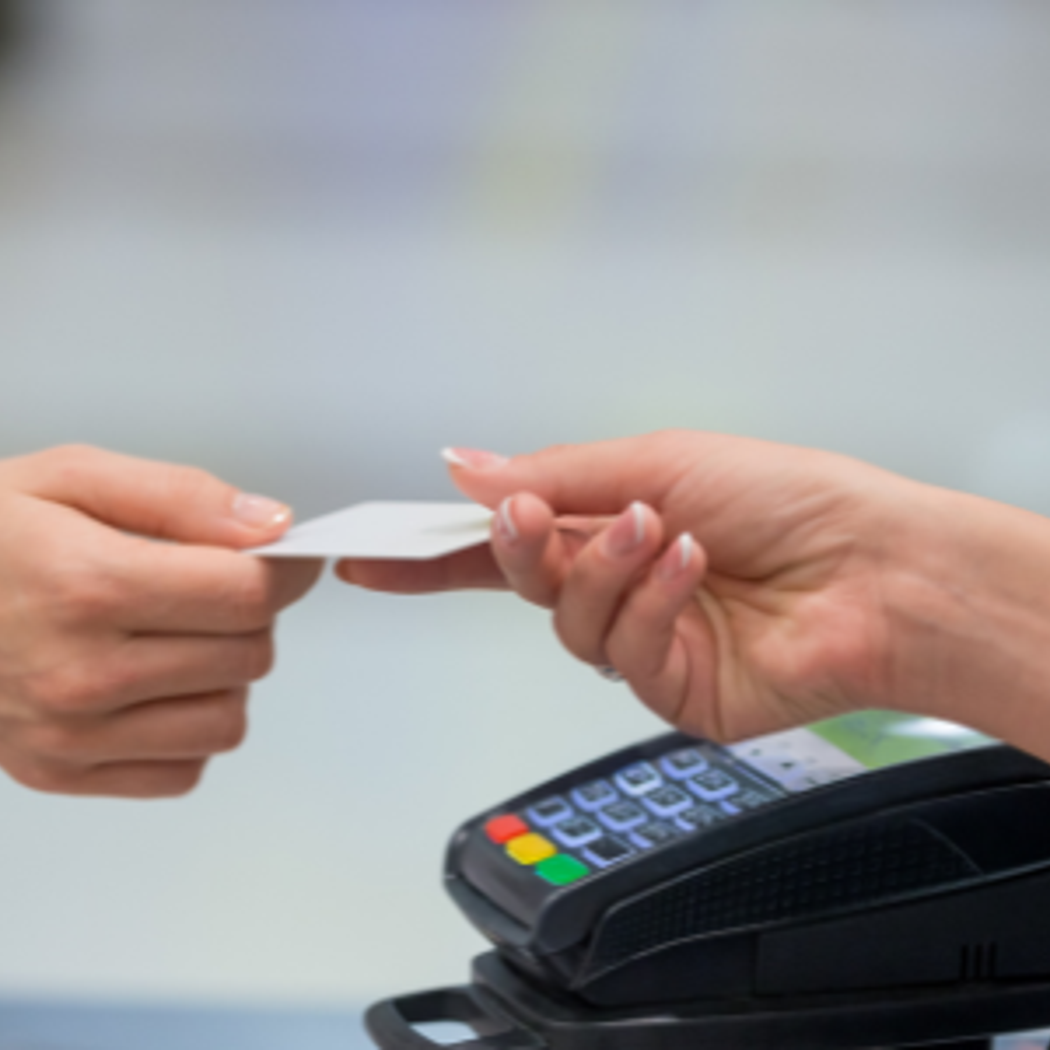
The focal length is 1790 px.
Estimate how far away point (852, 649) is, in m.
0.466
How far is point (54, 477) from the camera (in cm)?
47.2
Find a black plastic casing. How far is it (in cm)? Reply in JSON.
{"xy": [831, 883], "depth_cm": 40.4}
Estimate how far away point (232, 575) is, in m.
0.452
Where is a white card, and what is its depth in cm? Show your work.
Pixel: (386, 533)
Edge pixels: (246, 551), (488, 523)
Size in the image = √((488 - 246)² + (551 - 523)²) = 244 px
Physical size ≈ 6.3 cm
Distance = focal length · physical size / size in the image = 1790 · 6.3 / 244 = 46.2 cm
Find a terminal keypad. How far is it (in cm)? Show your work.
Pixel: (628, 813)
Edge pixels: (502, 848), (764, 775)
Size in the image = √((764 - 502)² + (848 - 775)²) = 272 px
Physical size ≈ 6.4 cm
Distance = focal length · physical size / size in the image = 1790 · 6.4 / 272 = 42.1 cm
